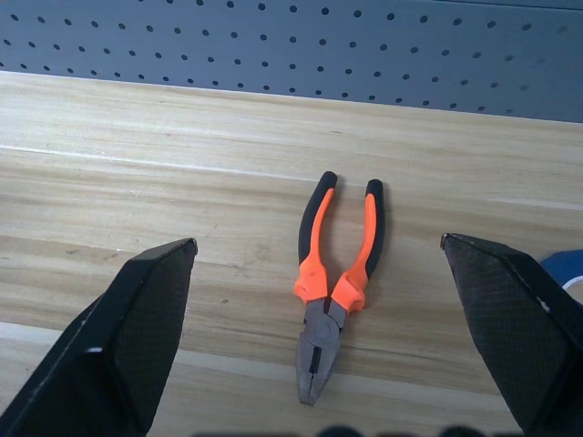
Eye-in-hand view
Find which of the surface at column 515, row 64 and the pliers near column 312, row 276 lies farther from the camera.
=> surface at column 515, row 64
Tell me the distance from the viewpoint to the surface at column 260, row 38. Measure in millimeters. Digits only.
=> 287
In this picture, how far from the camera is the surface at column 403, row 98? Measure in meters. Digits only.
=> 0.313
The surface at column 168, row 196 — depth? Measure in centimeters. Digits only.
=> 26.1
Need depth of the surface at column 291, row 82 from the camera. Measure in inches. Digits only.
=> 12.3
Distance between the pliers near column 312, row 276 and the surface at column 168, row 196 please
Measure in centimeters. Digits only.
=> 12.6
